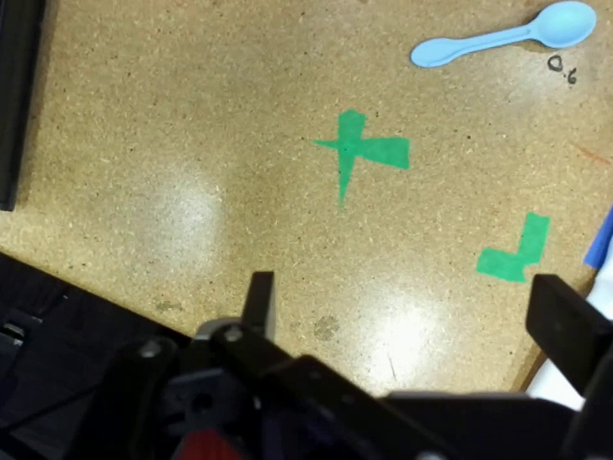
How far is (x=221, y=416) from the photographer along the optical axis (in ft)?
0.380

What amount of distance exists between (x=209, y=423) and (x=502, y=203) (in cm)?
31.2

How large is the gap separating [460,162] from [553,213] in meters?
0.089

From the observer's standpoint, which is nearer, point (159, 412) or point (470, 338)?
point (159, 412)

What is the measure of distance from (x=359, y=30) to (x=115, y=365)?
299 mm

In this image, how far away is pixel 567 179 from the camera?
368 mm

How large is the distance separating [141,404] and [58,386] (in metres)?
1.083

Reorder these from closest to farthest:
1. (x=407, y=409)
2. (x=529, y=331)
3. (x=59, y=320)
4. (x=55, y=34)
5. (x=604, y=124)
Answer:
(x=407, y=409) → (x=529, y=331) → (x=55, y=34) → (x=604, y=124) → (x=59, y=320)

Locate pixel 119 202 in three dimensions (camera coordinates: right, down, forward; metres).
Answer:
(-0.130, -0.019, 0.329)

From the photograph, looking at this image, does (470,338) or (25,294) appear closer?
(470,338)

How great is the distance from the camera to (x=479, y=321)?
37.5cm

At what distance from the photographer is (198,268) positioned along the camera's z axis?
34.1cm

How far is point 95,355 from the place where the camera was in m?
1.009

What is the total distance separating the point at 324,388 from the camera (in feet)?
0.291

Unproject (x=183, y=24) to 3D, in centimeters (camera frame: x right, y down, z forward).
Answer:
(-8.3, -13.9, 32.0)

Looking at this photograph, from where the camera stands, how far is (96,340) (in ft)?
3.298

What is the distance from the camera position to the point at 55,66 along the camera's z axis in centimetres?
31.4

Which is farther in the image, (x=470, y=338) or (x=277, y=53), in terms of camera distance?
(x=470, y=338)

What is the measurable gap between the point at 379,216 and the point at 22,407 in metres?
0.998

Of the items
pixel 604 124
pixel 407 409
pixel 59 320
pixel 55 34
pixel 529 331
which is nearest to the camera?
pixel 407 409

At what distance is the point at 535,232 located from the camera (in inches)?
14.58

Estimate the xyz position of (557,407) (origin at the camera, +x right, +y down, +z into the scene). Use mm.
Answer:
(51, 36, 93)

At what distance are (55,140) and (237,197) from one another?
0.413ft
